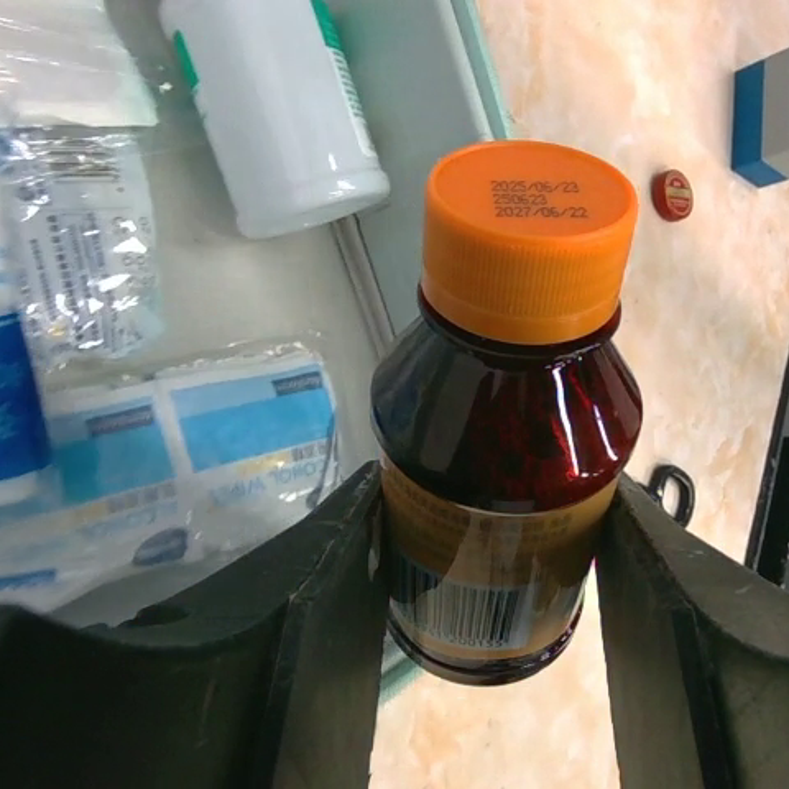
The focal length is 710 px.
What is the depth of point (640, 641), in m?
0.099
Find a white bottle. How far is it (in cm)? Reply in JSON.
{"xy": [260, 53], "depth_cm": 18.0}
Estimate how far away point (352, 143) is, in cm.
19.5
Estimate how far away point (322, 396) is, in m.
0.220
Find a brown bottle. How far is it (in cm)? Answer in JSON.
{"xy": [507, 393], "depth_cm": 9.8}
